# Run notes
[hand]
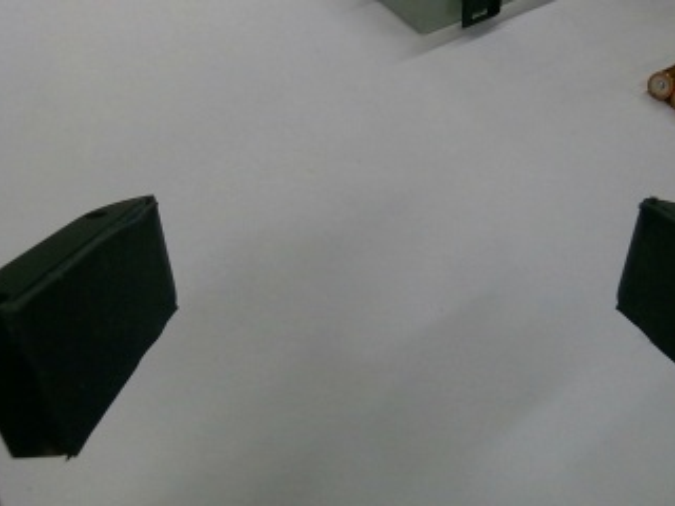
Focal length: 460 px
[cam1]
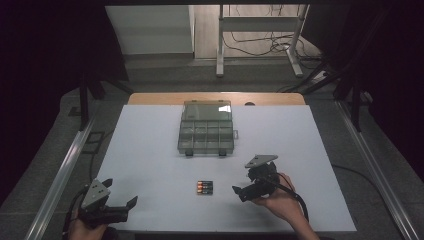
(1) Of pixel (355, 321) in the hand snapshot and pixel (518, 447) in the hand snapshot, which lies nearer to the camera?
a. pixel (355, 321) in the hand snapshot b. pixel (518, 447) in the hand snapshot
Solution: b.
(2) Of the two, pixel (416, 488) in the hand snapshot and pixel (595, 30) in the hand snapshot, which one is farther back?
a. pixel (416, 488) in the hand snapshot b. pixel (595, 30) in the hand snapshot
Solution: b.
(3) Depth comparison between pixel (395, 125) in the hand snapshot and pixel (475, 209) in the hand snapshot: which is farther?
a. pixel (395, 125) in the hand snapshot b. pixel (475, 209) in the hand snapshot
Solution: a.
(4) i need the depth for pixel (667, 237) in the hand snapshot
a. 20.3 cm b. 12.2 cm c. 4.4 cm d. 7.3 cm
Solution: d.
